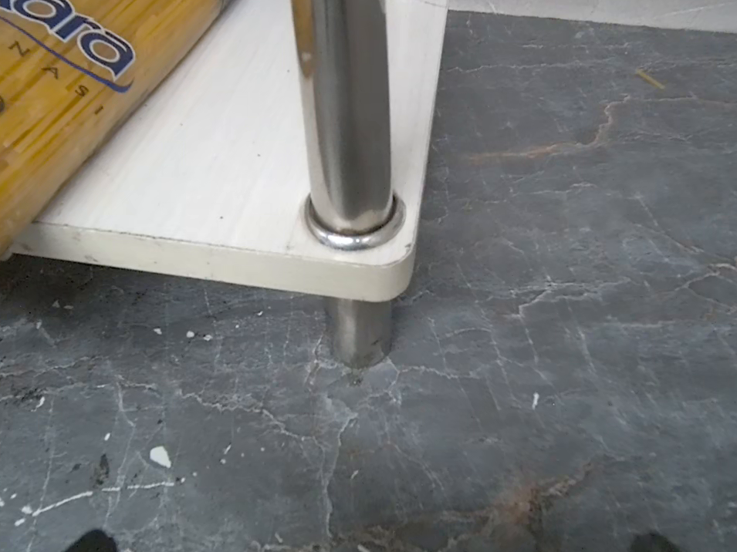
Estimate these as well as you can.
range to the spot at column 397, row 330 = 0.212 m
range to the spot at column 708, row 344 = 0.208 m
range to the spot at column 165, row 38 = 0.200 m
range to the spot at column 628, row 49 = 0.349 m
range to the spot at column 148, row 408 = 0.193 m
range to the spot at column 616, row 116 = 0.303 m
